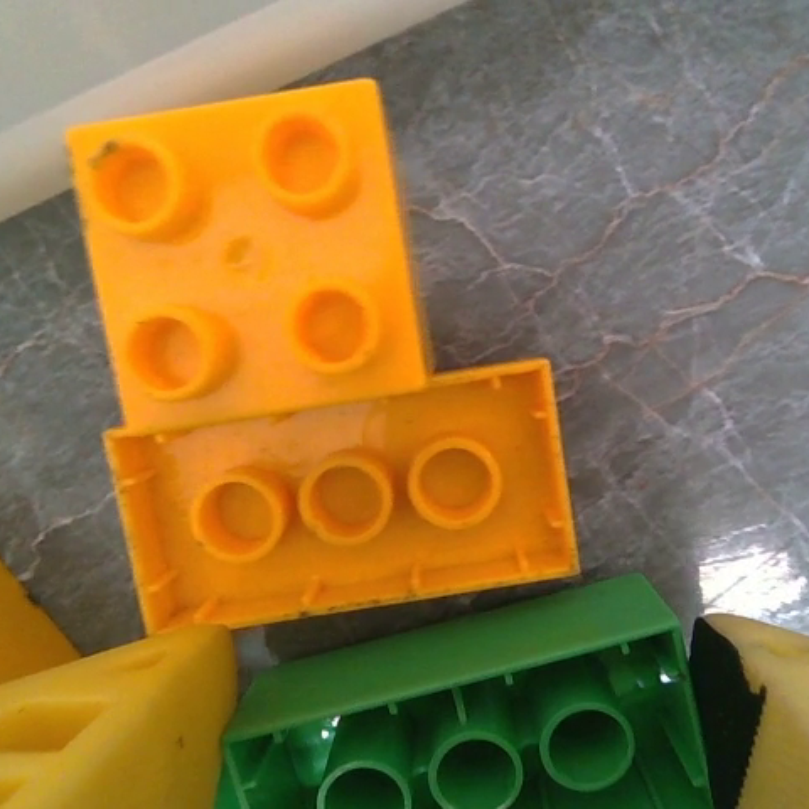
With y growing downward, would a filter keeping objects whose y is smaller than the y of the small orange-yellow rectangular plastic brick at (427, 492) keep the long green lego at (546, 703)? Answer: no
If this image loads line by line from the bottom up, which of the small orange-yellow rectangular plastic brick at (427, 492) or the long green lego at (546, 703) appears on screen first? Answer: the long green lego
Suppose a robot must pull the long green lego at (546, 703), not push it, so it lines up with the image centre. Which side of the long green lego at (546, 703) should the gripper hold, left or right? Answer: left
